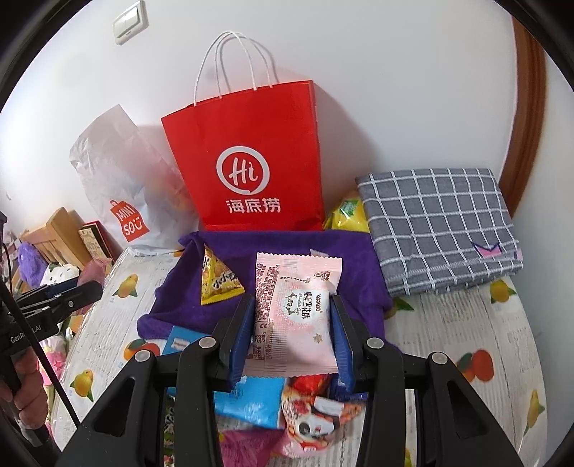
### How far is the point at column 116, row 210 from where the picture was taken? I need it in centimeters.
34.6 cm

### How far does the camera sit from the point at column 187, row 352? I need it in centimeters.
6.7 cm

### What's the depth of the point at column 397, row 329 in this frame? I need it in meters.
0.257 m

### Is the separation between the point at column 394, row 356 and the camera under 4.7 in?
Yep

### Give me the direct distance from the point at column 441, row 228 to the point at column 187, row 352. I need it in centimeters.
39.9 cm

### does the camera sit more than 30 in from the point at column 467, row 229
Nope

